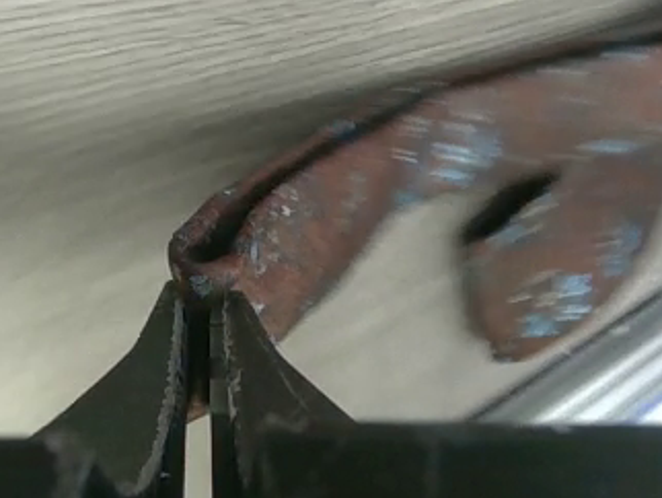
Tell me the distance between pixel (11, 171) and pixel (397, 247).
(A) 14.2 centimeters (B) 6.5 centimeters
(A)
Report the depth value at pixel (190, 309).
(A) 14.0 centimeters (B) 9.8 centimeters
(A)
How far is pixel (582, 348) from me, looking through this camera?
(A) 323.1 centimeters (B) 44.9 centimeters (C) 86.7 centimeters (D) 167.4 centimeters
(B)
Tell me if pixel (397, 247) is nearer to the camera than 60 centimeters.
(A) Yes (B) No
(A)
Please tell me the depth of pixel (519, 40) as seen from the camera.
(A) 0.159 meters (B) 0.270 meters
(B)
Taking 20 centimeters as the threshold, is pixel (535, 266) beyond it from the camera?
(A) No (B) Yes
(B)
